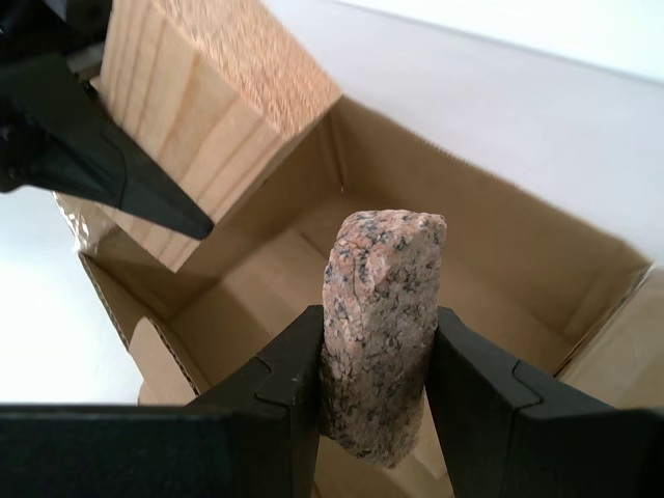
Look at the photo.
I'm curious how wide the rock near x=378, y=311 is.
1.0 inches.
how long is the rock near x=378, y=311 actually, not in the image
2.2 inches.
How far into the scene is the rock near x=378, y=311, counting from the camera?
3.1 inches.
